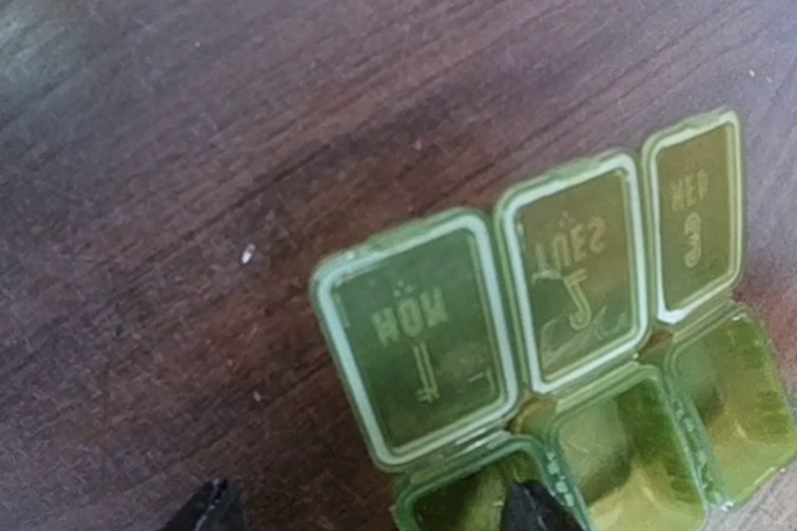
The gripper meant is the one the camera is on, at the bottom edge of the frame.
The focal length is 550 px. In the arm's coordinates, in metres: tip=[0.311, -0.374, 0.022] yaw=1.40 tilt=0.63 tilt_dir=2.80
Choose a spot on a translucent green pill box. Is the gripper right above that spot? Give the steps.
Translucent green pill box: pixel (559, 340)
Spot straight below the gripper: (368, 493)
Error right in the picture ≈ 0.030 m
Error up in the picture ≈ 0.033 m
Picture right, in the arm's axes = (cos(yaw), sin(yaw)) = (cos(1.40), sin(1.40)) = (0.170, 0.985)
Picture up, in the arm's axes = (-sin(yaw), cos(yaw)) = (-0.985, 0.170)
Move = error right * picture right + error up * picture up = 0.030 * (0.170, 0.985) + 0.033 * (-0.985, 0.170) = (-0.027, 0.035) m
Target = tip + move = (0.311, -0.374) + (-0.027, 0.035) = (0.284, -0.339) m
Length of the move = sqrt((-0.027)^2 + 0.035^2) = 0.044 m
Lined up (within 0.02 m)? 0.044 >= 0.02, so no
